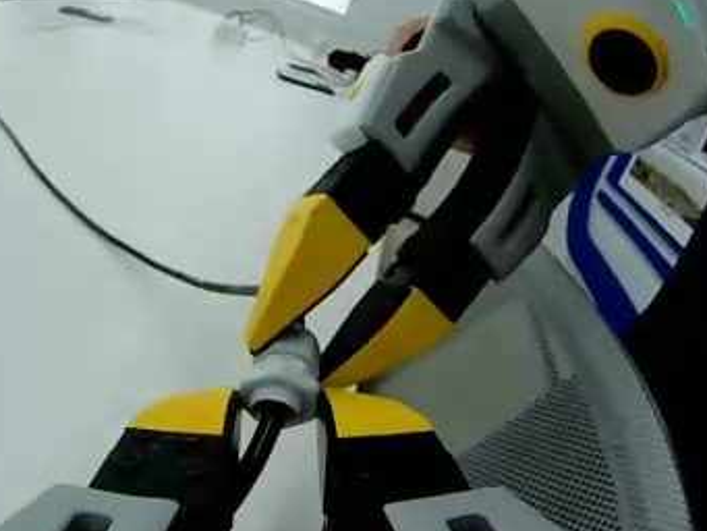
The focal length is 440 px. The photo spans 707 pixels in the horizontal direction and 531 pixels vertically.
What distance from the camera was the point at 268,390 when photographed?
11.9cm

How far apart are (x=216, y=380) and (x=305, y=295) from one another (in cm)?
19.5

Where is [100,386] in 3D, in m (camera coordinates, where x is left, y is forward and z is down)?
(0.155, 0.239, 0.084)

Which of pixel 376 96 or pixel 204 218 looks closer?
pixel 376 96

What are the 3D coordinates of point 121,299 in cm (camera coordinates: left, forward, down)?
(17.4, 30.0, 3.1)

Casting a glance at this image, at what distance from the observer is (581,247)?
6.623ft

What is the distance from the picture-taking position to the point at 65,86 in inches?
20.96

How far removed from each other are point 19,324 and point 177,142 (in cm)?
37.5

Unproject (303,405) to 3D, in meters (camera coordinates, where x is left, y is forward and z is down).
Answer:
(0.013, 0.121, 0.040)

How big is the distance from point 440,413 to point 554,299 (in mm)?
116

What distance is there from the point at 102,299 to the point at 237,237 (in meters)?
0.169

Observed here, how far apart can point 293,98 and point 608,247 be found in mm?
1650

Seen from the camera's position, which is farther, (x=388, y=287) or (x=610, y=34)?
(x=388, y=287)

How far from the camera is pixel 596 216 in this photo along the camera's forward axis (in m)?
1.948

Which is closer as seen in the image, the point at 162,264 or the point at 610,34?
the point at 610,34

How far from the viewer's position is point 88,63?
643mm

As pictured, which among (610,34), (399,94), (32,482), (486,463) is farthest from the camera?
(486,463)

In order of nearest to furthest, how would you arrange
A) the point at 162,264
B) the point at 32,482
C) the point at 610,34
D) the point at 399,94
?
the point at 610,34 < the point at 399,94 < the point at 32,482 < the point at 162,264

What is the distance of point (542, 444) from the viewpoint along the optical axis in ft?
0.774

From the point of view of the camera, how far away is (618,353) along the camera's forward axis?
0.225 meters

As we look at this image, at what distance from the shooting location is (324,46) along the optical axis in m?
1.728

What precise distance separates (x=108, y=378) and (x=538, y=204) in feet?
0.855

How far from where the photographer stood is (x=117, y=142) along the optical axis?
47.4cm
